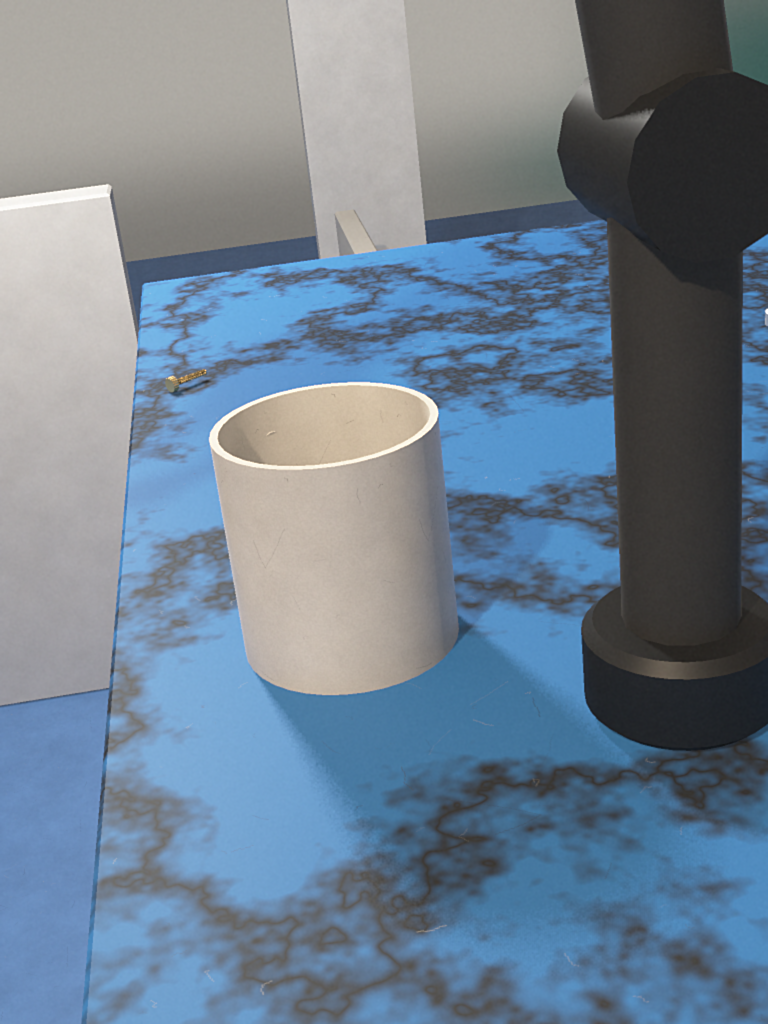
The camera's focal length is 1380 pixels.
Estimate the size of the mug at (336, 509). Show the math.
True size ≈ 12.7 cm
Opposite edges: (316, 385), (367, 691)
Size in the image = √((367 - 316)² + (691 - 385)²) = 310 px
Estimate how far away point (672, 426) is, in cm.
42.7
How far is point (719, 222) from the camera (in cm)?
39.2
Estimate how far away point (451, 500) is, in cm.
66.8
